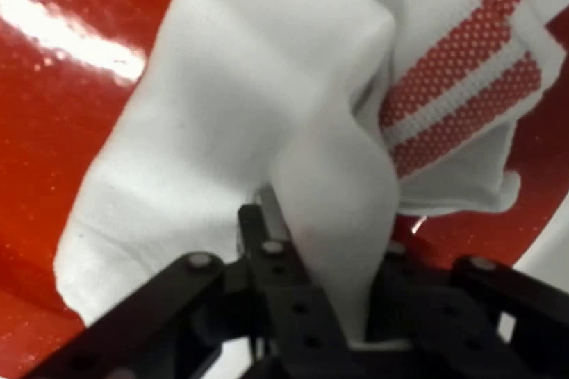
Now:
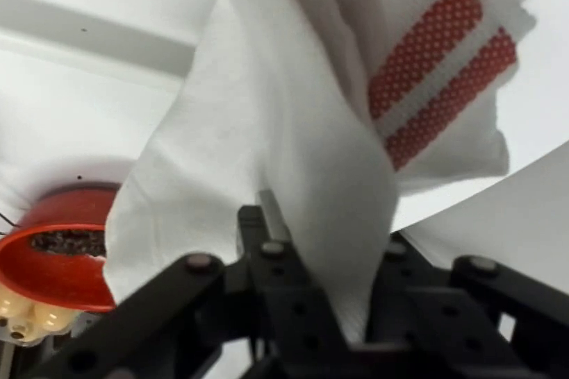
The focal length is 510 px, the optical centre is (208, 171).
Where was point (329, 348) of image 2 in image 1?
on the gripper
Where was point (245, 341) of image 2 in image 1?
moved
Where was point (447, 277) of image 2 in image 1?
on the gripper
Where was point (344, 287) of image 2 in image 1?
on the gripper
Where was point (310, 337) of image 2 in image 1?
on the gripper
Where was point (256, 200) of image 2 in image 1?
moved
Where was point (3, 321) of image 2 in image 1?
out of view
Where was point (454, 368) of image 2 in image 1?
on the gripper
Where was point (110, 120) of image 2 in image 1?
out of view
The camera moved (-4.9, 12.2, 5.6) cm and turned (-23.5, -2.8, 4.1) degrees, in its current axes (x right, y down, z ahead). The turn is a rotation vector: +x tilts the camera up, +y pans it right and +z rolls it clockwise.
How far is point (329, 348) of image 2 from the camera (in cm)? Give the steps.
In image 1: it moves with the camera, so can't triangulate
Depth ≈ 8.7 cm
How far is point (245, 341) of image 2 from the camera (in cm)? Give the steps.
In image 1: it moved, so can't triangulate
Depth ≈ 12.7 cm
